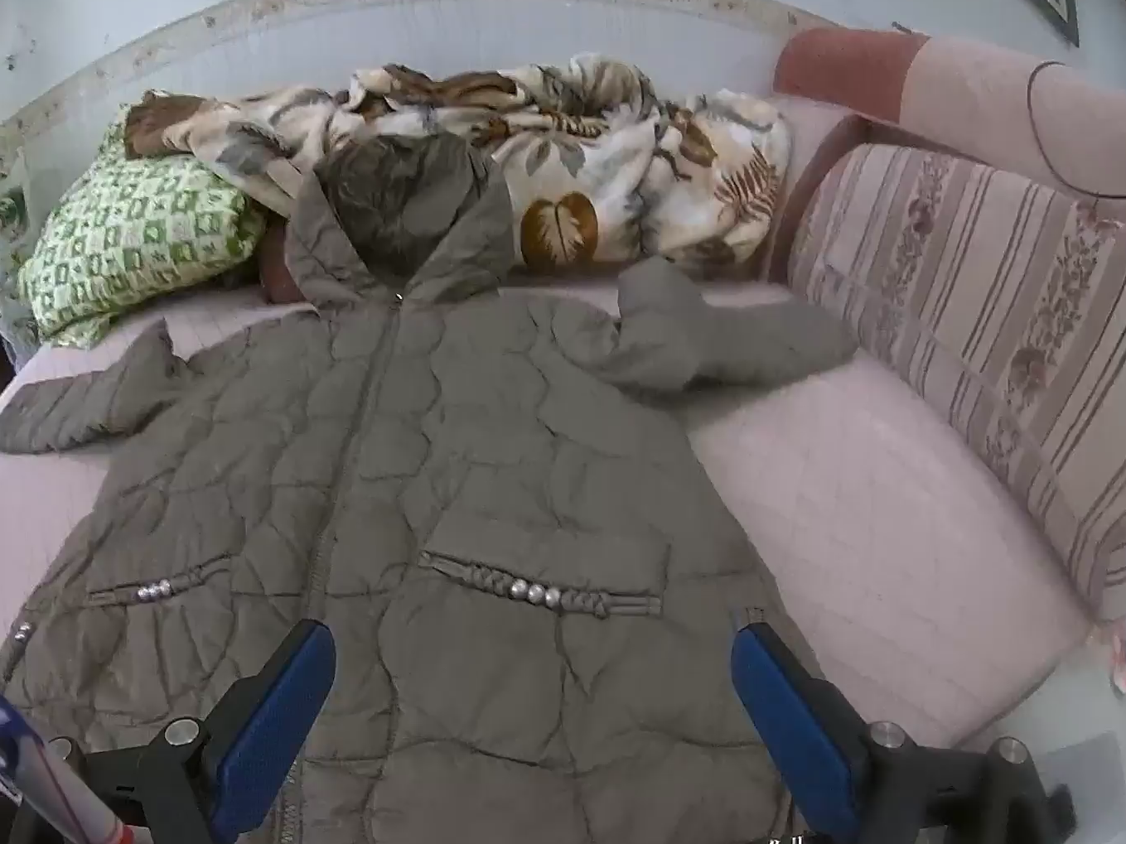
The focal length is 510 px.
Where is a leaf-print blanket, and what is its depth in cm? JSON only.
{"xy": [617, 176], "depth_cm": 64.6}
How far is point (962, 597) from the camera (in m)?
0.297
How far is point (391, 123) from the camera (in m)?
0.633
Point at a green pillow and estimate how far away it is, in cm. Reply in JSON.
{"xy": [134, 232], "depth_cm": 50.8}
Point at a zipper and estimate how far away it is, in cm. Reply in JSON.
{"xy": [594, 602], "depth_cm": 27.2}
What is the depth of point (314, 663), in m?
0.098
